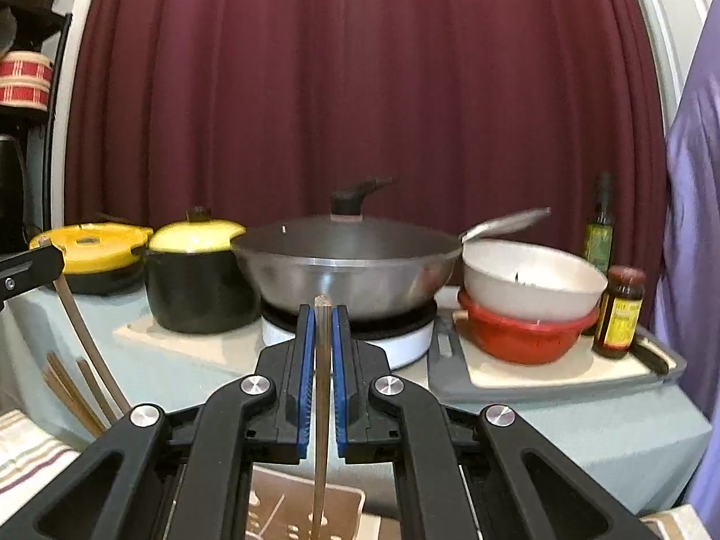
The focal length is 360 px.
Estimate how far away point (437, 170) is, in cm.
78.4
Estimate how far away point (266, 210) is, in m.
0.93
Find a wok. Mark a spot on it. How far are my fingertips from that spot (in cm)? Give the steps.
Where the fingertips would meet: pixel (327, 326), depth ≈ 12.9 cm
Wok: pixel (375, 266), depth ≈ 36.5 cm
Ahead = object depth - fingertip depth = 36.5 - 12.9 = 23.6 cm
Right of the fingertips ≈ 5.2 cm
Down from the fingertips ≈ 0.3 cm
Total distance = √(ahead² + right² + down²) = √(23.6² + 5.2² + 0.3²) = 24.2 cm
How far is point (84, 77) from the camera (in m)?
0.93
